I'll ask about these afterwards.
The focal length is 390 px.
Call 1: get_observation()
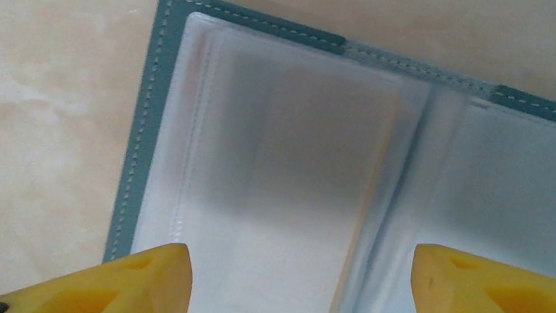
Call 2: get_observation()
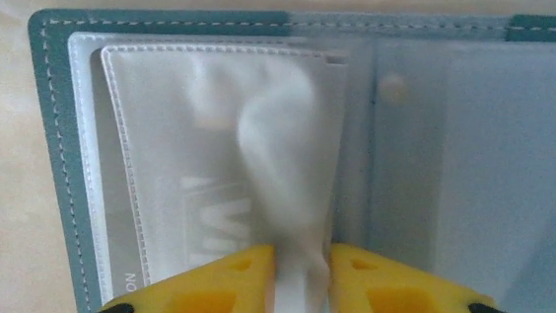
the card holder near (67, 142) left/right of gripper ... Left.
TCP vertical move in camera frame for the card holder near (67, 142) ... Up.
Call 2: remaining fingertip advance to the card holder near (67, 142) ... 1.4 cm.
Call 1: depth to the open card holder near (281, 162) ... 12.6 cm.
